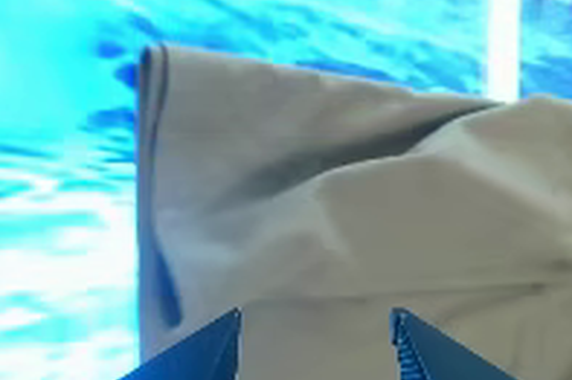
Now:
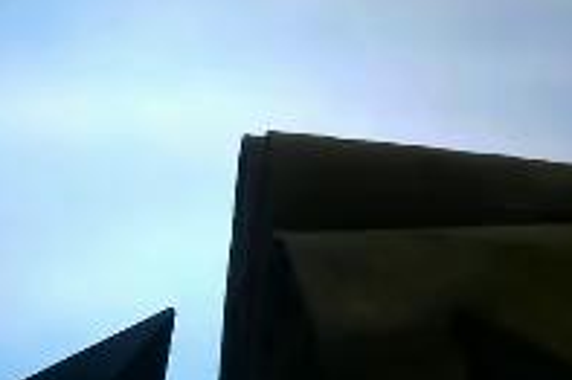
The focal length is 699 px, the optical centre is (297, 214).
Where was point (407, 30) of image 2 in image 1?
out of view
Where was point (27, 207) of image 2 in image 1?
out of view
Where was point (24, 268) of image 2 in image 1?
out of view
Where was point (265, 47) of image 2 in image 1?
out of view
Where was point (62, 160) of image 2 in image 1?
out of view
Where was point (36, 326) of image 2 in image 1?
out of view
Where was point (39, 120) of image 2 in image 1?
out of view
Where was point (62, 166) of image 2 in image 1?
out of view
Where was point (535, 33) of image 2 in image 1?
out of view
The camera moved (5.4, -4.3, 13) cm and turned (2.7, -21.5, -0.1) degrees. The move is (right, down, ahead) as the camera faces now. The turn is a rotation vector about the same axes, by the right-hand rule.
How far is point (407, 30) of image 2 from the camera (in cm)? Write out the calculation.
Same point in image 1: out of view, so can't triangulate
Estimated depth ~ 24.2 cm
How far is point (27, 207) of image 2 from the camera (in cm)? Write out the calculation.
Same point in image 1: out of view, so can't triangulate
Estimated depth ~ 22.4 cm
